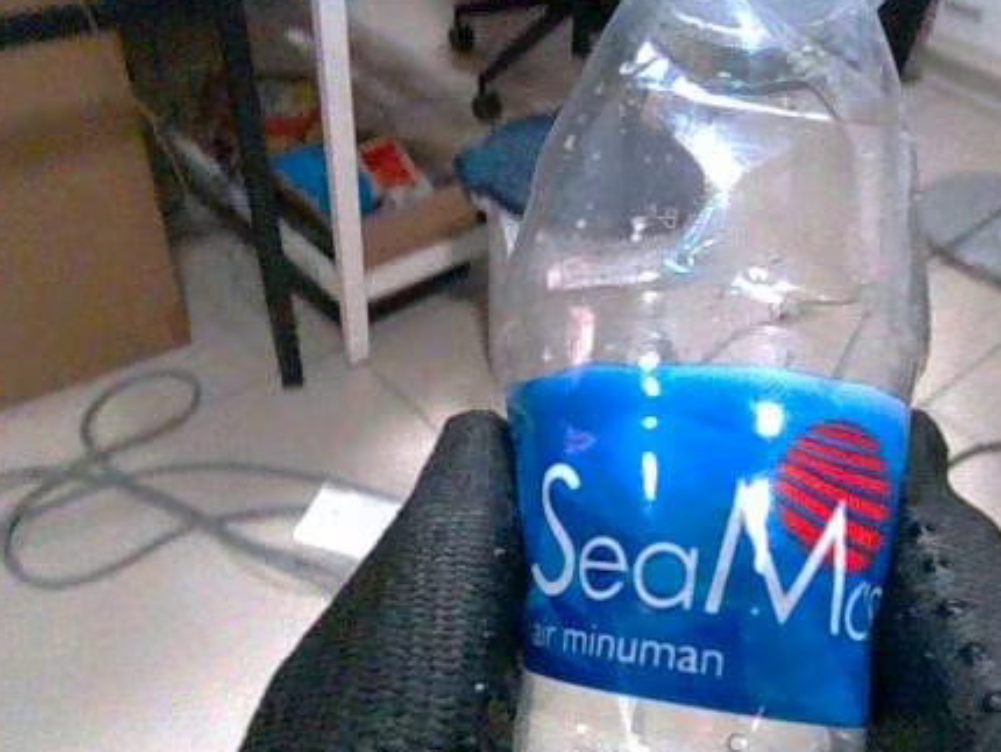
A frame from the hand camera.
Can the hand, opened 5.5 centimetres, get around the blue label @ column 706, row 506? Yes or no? yes
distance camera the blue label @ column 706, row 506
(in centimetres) 6.8 centimetres
